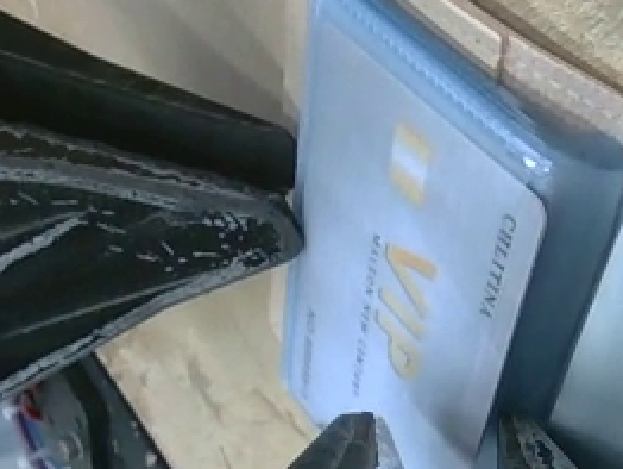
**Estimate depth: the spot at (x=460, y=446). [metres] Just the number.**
0.144

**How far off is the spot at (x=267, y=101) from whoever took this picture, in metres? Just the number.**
0.202

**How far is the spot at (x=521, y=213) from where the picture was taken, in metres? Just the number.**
0.118

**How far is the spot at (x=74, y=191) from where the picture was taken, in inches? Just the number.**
6.5

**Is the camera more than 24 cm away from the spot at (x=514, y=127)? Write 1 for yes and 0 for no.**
0

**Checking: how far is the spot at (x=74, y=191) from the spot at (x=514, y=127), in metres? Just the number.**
0.081

